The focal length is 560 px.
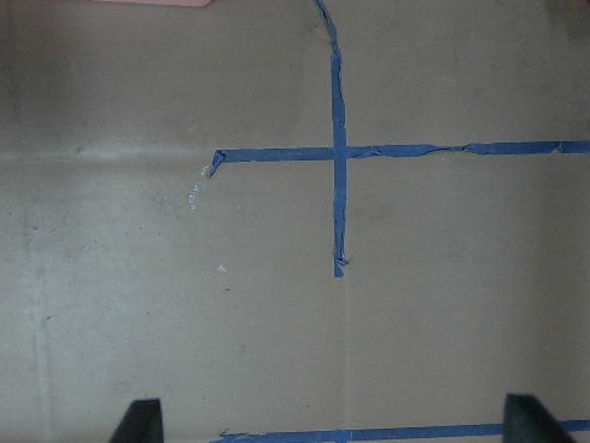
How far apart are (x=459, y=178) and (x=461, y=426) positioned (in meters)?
0.216

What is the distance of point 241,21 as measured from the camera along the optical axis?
436mm

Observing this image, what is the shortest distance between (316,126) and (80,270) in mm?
226

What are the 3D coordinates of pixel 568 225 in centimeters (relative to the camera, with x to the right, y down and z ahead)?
(22.9, 0.3, 47.2)

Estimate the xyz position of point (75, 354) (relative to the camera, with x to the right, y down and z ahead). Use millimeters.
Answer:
(-183, 111, 468)

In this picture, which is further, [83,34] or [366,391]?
[366,391]

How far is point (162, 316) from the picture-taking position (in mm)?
467

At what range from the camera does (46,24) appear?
43.0cm

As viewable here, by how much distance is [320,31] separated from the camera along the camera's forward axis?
440 mm

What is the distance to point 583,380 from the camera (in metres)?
0.493

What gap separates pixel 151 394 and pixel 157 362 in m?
0.028

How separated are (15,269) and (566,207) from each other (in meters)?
0.457

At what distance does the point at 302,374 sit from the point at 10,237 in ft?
0.871

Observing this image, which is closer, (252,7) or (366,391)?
(252,7)

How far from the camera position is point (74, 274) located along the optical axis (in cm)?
45.9

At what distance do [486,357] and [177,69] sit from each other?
35.2 centimetres

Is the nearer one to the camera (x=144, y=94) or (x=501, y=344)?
(x=144, y=94)

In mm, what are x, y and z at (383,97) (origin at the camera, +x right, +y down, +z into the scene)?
(71, -100, 450)

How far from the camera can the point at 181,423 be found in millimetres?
481

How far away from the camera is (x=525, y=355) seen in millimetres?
487

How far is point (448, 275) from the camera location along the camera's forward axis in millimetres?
474
